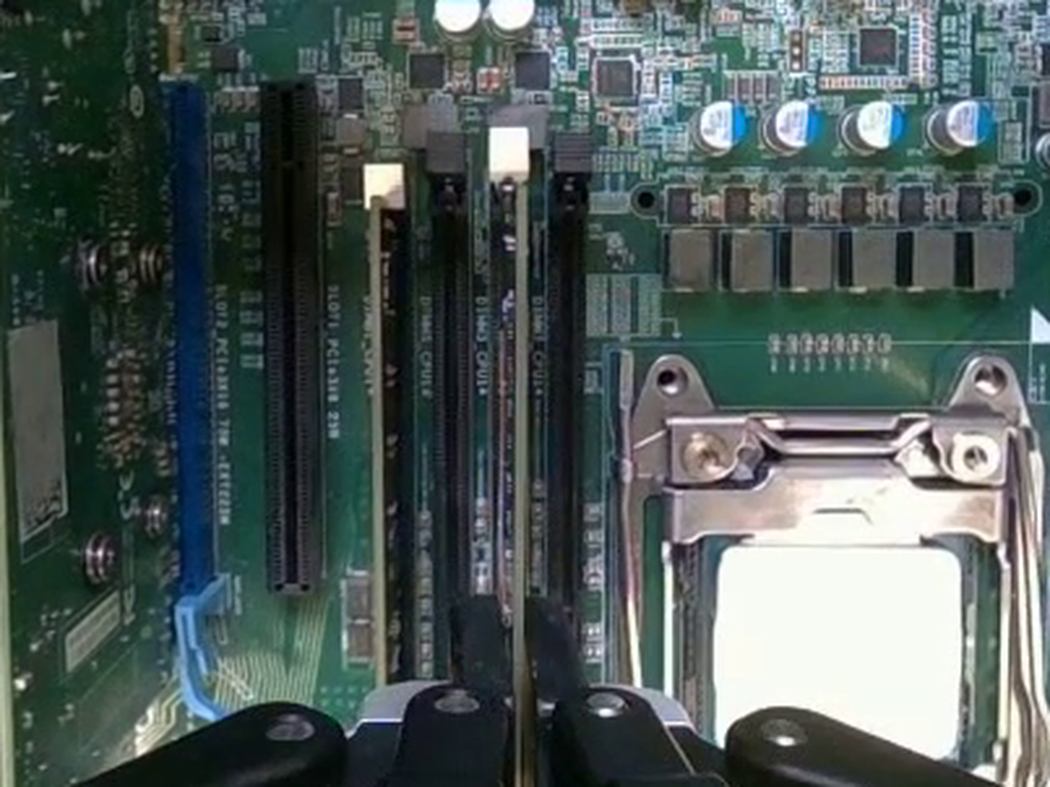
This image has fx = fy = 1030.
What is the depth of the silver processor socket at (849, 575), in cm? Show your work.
Physical size: about 7.4 cm
Endpoints: (618, 575), (1038, 575)
Size in the image = 1038 - 618 = 420 px
Depth = focal length * physical size / size in the image = 1030 * 7.4 / 420 = 18.1 cm
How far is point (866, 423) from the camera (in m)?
0.180
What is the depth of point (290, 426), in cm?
18.8
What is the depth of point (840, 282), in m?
0.179
